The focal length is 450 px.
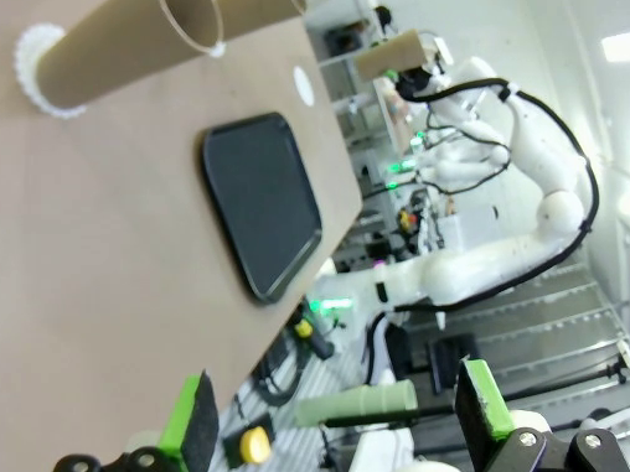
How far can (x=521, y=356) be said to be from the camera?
422.8cm

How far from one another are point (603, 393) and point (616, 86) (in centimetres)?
272.5

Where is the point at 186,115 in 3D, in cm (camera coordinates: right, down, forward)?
(-16.5, -15.5, 55.2)

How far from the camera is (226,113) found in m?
0.653

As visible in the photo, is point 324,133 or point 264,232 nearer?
point 264,232

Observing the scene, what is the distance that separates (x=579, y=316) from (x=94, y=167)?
5189mm

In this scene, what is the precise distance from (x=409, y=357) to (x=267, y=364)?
2948 millimetres

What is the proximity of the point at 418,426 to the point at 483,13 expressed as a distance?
4587mm

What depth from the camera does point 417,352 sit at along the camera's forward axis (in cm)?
377.3

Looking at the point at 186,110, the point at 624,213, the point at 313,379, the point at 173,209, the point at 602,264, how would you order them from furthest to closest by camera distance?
the point at 602,264 → the point at 624,213 → the point at 313,379 → the point at 186,110 → the point at 173,209

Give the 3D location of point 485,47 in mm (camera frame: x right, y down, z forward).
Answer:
(2037, -2209, 4761)

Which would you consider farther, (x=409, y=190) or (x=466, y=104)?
(x=409, y=190)

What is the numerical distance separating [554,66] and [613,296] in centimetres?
274.0

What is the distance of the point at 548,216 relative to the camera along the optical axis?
96.3 cm

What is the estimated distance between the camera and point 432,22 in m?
4.776

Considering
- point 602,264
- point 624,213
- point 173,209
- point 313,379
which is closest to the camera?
point 173,209

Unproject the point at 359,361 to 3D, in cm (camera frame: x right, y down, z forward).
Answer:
(14.2, 40.0, 140.1)

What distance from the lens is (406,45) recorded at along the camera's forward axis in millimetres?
938

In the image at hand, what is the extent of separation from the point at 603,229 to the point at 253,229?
500.4 centimetres

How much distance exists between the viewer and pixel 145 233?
443 millimetres

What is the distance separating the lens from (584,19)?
3406 mm

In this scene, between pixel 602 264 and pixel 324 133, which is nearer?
pixel 324 133

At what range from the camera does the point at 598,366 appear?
12.298ft
